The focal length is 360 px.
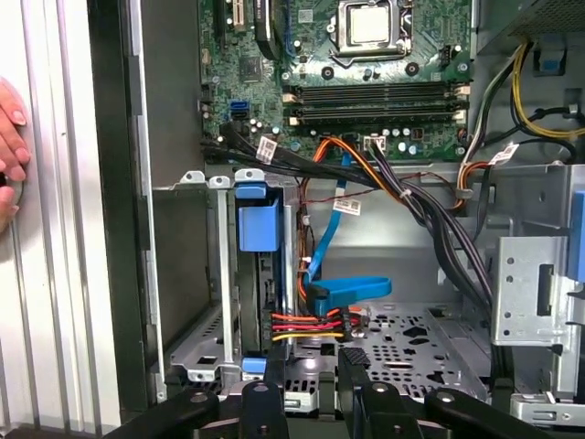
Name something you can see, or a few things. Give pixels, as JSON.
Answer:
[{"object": "blue data cable", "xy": [351, 291]}]

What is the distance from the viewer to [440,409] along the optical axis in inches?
4.12

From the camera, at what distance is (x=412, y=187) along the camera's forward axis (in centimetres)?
28.8

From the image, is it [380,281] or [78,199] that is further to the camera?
[78,199]

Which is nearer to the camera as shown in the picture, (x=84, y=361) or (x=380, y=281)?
(x=380, y=281)

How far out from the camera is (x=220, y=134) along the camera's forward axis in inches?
13.70

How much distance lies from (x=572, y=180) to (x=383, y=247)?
0.627 feet

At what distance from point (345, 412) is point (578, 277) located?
0.474 ft

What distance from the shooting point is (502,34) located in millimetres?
283

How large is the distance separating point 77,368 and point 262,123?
355 mm

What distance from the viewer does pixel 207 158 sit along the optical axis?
34.8 cm

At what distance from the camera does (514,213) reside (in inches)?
9.60

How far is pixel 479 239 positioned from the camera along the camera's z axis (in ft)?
0.973

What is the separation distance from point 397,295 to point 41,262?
0.396m

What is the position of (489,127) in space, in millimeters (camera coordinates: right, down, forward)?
(182, -89, 329)

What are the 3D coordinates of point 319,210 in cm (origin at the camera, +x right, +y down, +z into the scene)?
(2.8, -1.4, 36.1)

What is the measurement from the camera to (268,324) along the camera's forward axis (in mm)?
214

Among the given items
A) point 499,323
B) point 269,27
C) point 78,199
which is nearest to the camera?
point 499,323
